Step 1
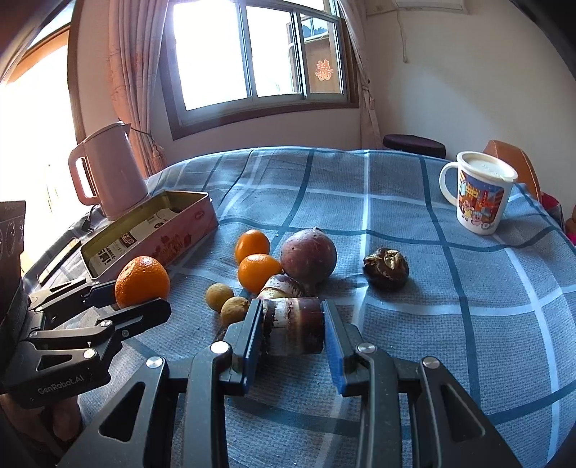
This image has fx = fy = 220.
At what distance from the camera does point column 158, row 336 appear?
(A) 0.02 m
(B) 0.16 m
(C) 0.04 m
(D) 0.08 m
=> (B)
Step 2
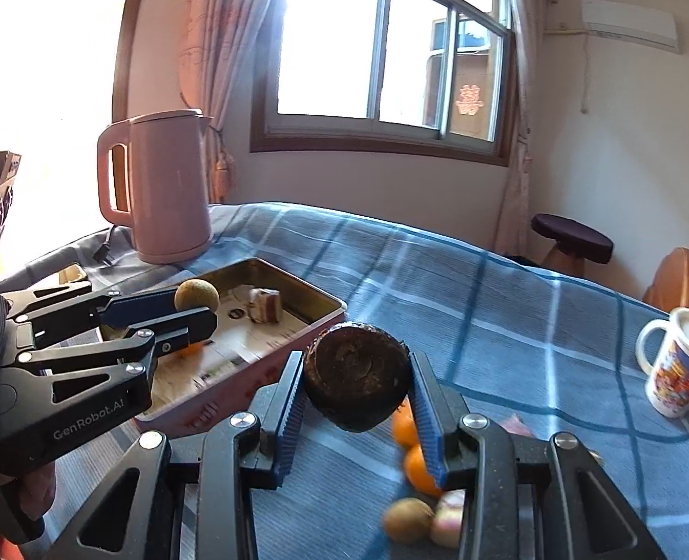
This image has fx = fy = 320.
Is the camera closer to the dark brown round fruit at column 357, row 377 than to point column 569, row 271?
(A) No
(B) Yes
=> (B)
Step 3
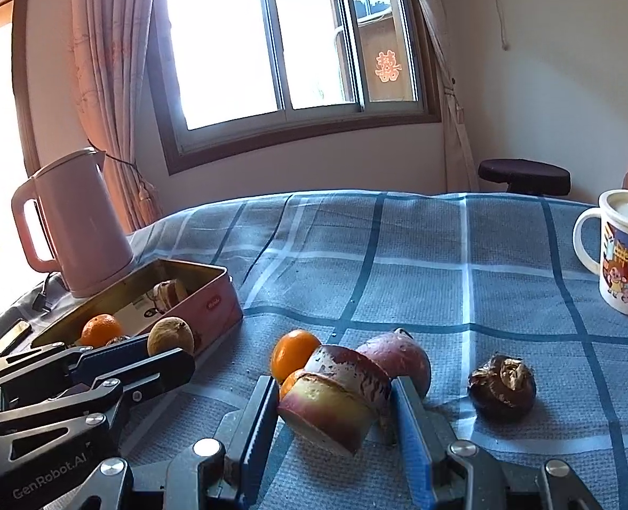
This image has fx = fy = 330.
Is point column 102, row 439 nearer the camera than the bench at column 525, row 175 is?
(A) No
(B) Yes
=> (B)
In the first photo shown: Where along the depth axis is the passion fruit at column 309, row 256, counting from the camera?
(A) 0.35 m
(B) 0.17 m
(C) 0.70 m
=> (B)
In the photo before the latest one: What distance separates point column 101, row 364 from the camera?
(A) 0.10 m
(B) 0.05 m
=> (A)
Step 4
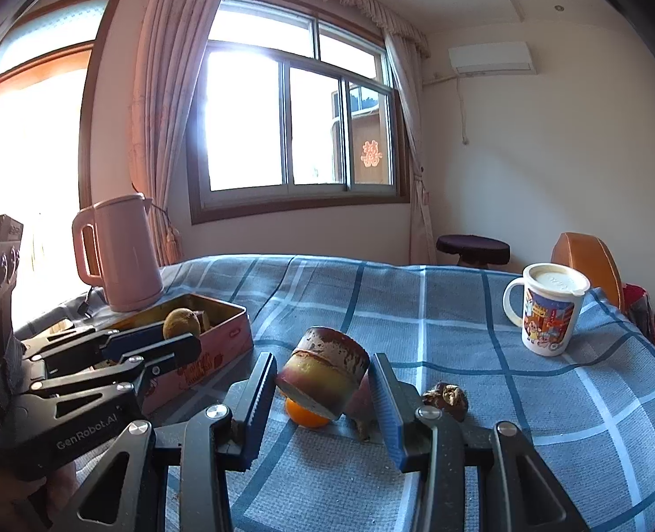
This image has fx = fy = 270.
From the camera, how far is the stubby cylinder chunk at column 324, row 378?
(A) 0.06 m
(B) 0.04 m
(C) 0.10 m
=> (C)
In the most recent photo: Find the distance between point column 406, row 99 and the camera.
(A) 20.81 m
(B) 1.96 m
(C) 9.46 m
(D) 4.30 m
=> (B)
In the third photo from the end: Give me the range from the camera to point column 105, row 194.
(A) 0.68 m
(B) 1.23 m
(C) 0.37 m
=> (C)
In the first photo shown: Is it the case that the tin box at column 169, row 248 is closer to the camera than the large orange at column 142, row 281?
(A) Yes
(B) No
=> (B)
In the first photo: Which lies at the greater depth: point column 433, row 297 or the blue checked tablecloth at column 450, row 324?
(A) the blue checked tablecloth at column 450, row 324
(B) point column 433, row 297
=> (B)
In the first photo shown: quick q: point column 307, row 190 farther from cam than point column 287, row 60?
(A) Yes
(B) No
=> (B)
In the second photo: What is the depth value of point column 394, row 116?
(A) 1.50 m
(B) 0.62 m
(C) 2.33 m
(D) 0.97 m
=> (A)
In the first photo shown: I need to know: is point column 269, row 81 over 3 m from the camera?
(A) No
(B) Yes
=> (A)
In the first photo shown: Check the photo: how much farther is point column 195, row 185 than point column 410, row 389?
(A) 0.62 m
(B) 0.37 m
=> (B)
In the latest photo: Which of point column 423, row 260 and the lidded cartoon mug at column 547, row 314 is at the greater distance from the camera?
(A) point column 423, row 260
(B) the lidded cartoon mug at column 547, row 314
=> (A)
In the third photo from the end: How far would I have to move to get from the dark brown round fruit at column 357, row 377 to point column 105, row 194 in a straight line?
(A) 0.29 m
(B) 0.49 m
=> (B)
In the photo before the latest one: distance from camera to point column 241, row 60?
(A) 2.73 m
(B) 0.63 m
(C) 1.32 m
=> (C)
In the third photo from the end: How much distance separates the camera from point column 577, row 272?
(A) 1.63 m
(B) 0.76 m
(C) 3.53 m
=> (A)
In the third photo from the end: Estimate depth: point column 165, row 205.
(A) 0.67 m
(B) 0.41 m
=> (B)
